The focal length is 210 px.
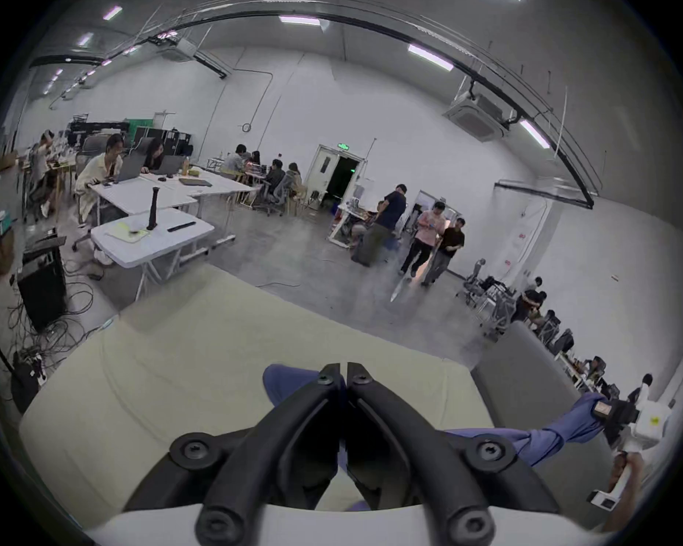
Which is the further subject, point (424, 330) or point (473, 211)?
point (473, 211)

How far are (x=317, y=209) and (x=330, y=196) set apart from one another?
0.63 m

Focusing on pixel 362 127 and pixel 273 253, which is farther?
pixel 362 127

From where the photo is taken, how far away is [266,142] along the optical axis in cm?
578.0

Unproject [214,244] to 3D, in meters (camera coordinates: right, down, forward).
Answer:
(-1.511, -0.339, 2.177)

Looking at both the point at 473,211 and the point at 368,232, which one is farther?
the point at 473,211

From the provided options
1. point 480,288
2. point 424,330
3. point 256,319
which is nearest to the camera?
point 256,319

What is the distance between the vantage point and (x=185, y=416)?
0.41 m

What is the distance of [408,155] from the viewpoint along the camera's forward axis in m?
5.68

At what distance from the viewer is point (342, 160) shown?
609.9 centimetres

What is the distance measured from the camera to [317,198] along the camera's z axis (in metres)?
6.41

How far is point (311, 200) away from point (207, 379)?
21.203 feet

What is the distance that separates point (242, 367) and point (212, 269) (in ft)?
2.28

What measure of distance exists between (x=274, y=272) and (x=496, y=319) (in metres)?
3.78

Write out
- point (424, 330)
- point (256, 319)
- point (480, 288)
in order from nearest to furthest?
1. point (256, 319)
2. point (424, 330)
3. point (480, 288)

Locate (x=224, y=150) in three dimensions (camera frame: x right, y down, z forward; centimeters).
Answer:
(-416.7, -440.2, 589.1)

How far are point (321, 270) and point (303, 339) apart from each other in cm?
197.6

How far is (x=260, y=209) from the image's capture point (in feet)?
14.24

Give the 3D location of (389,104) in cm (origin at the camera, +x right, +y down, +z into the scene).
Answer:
(149.5, -529.9, 506.0)

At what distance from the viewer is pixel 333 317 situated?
2.07m

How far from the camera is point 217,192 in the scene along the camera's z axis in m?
1.61

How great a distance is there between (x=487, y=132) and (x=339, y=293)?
3.75 metres

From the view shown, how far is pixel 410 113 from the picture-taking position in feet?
16.79
